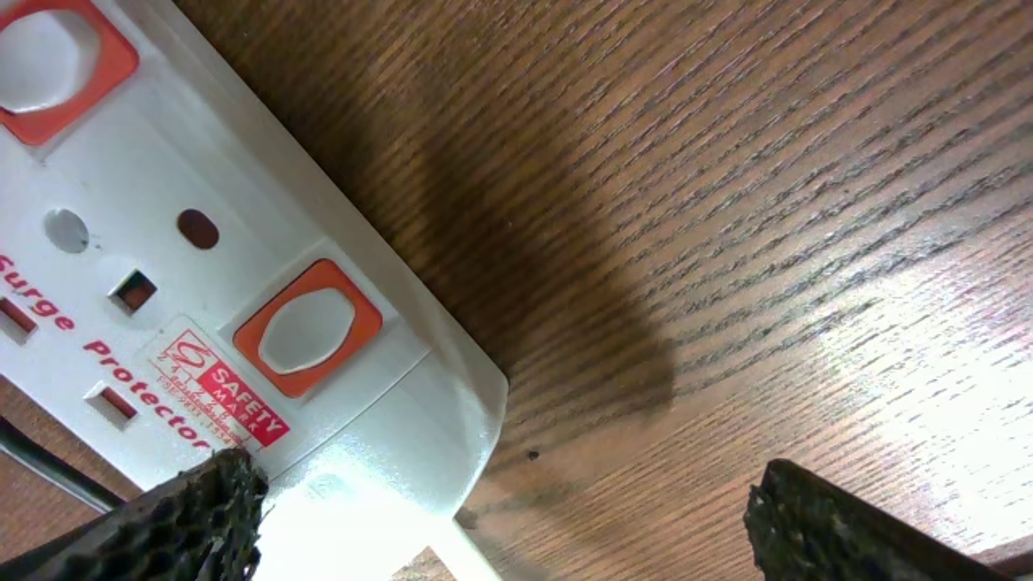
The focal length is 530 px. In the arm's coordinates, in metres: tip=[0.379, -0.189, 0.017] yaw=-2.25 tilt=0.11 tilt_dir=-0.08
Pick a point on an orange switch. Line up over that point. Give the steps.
Orange switch: pixel (307, 330)
Spot straight below the gripper: (519, 400)
Error right in the image ≈ -0.036 m
Error up in the image ≈ 0.027 m
Image right, in the arm's axes = (cos(yaw), sin(yaw)) = (cos(-2.25), sin(-2.25)) = (-0.628, -0.778)
Image up, in the arm's axes = (-sin(yaw), cos(yaw)) = (0.778, -0.628)
Move = error right · image right + error up · image up = -0.036 · (-0.628, -0.778) + 0.027 · (0.778, -0.628) = (0.044, 0.011) m
Goal = tip + move = (0.379, -0.189) + (0.044, 0.011) = (0.423, -0.178) m
Length of the move = √(0.044² + 0.011²) = 0.045 m
Lined up already (within 0.02 m)? 0.045 ≥ 0.02, so no
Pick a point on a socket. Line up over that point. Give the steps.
Socket: pixel (96, 242)
Spot straight below the gripper: (519, 400)
Error right in the image ≈ -0.069 m
Error up in the image ≈ 0.042 m
Image right, in the arm's axes = (cos(yaw), sin(yaw)) = (cos(-2.25), sin(-2.25)) = (-0.628, -0.778)
Image up, in the arm's axes = (-sin(yaw), cos(yaw)) = (0.778, -0.628)
Move = error right · image right + error up · image up = -0.069 · (-0.628, -0.778) + 0.042 · (0.778, -0.628) = (0.076, 0.027) m
Goal = tip + move = (0.379, -0.189) + (0.076, 0.027) = (0.455, -0.162) m
Length of the move = √(0.076² + 0.027²) = 0.081 m
Lined up already (within 0.02 m)? 0.081 ≥ 0.02, so no
